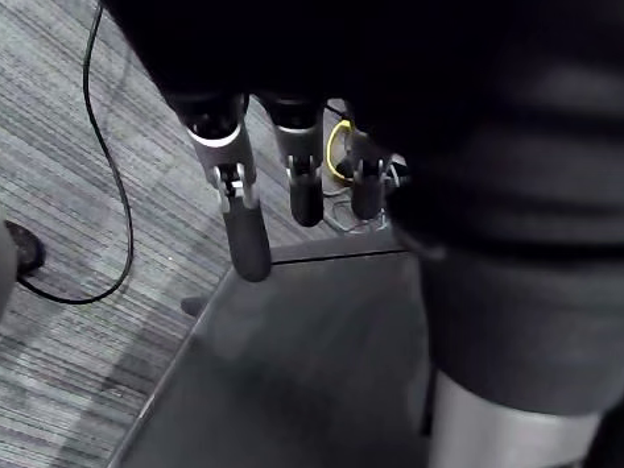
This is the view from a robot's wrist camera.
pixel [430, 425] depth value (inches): 3.6
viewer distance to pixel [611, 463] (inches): 3.1
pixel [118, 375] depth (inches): 23.0
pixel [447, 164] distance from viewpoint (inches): 2.4
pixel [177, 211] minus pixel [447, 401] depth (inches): 22.1
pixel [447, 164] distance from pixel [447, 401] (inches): 1.8
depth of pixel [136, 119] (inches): 24.2
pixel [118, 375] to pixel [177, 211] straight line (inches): 9.7
